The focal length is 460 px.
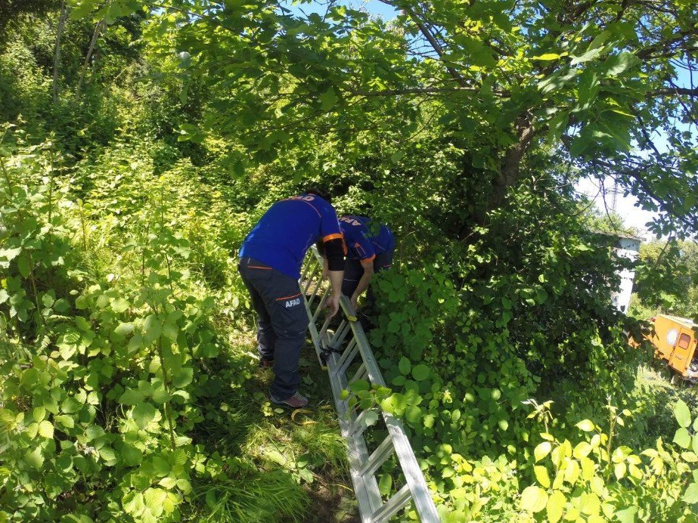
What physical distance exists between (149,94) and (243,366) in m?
10.00

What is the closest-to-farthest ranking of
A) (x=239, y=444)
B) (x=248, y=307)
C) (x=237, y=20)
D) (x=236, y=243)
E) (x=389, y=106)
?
(x=237, y=20)
(x=239, y=444)
(x=389, y=106)
(x=248, y=307)
(x=236, y=243)

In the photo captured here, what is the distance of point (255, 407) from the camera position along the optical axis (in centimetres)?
334

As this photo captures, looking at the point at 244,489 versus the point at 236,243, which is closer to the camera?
the point at 244,489

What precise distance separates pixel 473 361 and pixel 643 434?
6.85 feet

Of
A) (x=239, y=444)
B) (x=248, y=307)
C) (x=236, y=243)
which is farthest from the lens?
(x=236, y=243)

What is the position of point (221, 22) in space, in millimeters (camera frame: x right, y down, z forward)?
(-719, -1353, 2564)

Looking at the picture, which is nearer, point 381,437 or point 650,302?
point 381,437

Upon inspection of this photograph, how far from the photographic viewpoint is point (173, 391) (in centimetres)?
224

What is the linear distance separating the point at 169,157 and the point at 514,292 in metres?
7.25

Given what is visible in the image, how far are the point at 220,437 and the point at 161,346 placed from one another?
1124mm

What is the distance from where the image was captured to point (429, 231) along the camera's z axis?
14.9ft

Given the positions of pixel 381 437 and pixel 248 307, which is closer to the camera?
pixel 381 437

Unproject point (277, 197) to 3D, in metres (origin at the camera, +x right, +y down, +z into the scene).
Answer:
(-1.02, -0.90, 6.45)

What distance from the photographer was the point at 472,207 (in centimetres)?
468

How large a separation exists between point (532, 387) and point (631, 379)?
146cm

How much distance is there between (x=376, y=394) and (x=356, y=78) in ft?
7.02

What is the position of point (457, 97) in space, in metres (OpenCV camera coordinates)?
(0.72, -1.09, 3.03)

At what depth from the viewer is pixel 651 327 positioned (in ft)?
14.1

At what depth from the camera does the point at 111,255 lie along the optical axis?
3490 millimetres

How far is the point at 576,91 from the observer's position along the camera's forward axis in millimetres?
2085

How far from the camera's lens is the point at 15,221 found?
2423 mm

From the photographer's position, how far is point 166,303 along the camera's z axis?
2.17m
